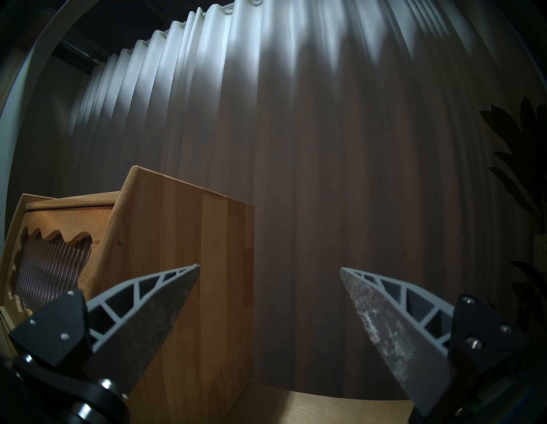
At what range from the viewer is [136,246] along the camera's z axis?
7.15 inches

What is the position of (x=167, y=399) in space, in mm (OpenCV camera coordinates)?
(-115, 212, 188)

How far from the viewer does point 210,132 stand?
1.206m

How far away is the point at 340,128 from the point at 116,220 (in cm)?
99.9

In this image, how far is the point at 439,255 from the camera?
0.745 m

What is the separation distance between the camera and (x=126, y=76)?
1.544 metres

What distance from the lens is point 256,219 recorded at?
3.376 feet

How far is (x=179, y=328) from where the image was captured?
0.223 m

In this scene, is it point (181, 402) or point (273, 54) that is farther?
point (273, 54)

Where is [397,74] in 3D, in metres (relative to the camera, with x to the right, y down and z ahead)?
(0.611, -0.655, 0.879)

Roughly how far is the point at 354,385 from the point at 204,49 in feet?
6.874

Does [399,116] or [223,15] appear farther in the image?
[223,15]

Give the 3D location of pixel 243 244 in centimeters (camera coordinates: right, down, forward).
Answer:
(-5.2, 6.5, 39.4)

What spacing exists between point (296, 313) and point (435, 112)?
3.641ft

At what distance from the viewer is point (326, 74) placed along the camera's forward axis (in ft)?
3.358

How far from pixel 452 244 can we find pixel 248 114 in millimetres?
1181

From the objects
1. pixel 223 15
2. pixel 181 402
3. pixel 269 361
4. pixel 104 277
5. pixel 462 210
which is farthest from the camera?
pixel 223 15

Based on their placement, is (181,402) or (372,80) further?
(372,80)

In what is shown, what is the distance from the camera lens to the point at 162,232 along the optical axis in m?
0.212

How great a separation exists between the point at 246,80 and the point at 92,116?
1.583 m

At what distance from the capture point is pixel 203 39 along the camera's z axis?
1.305 metres

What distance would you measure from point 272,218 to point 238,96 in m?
0.760

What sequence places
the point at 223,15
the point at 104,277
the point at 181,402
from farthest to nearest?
the point at 223,15 → the point at 181,402 → the point at 104,277
